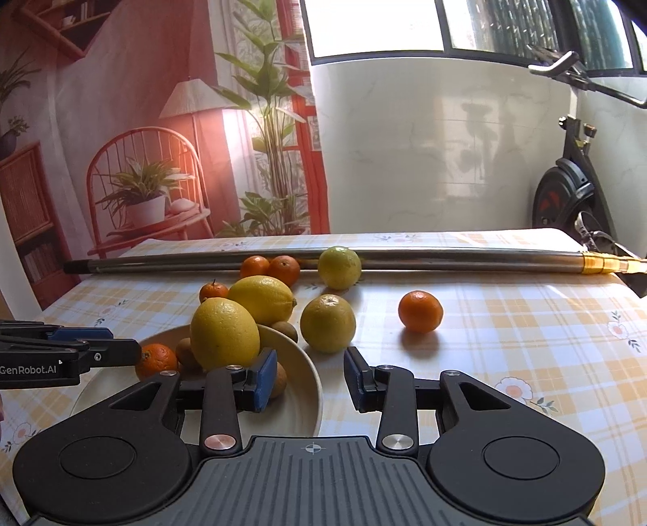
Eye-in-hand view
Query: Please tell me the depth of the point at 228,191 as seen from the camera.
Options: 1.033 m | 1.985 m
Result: 1.033 m
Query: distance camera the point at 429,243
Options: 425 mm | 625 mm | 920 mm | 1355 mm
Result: 425 mm
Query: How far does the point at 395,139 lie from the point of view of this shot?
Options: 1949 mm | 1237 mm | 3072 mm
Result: 1237 mm
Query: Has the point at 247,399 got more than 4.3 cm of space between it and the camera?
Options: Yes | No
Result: Yes
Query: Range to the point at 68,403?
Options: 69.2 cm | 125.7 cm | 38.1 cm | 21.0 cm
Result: 21.0 cm
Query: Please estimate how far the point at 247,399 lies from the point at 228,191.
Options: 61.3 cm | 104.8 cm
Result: 104.8 cm
